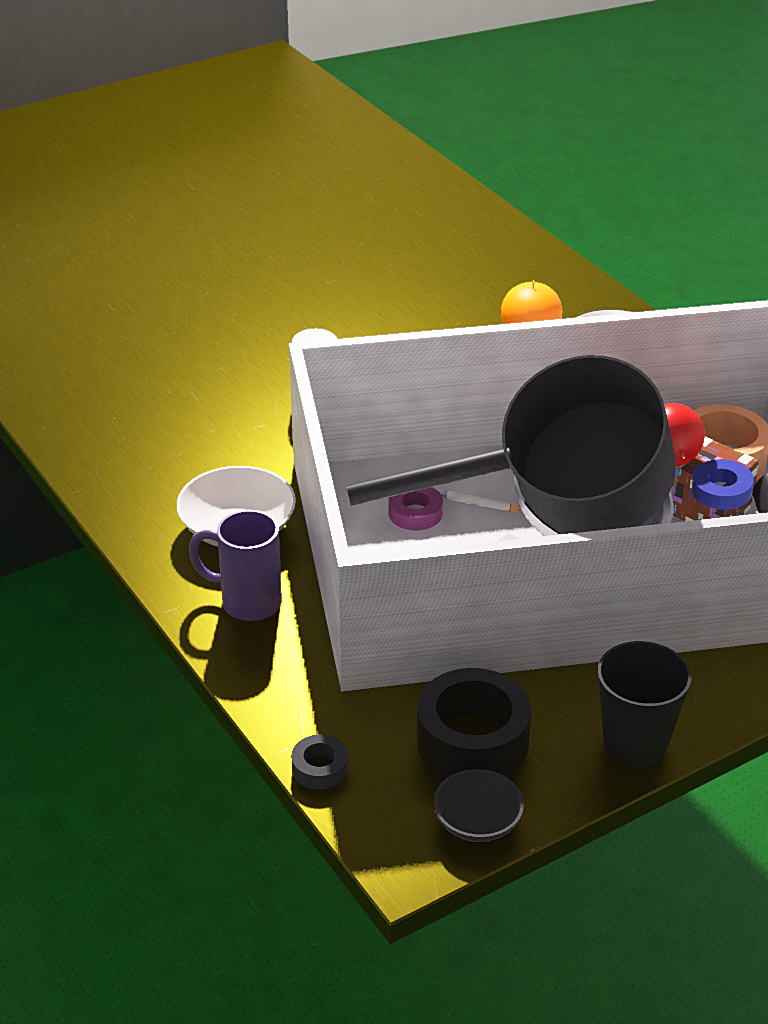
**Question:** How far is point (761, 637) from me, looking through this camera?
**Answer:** 189 centimetres

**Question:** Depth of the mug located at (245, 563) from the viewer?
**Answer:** 187 centimetres

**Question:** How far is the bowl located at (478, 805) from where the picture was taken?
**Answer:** 171 centimetres

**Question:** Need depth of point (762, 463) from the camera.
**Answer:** 211 centimetres

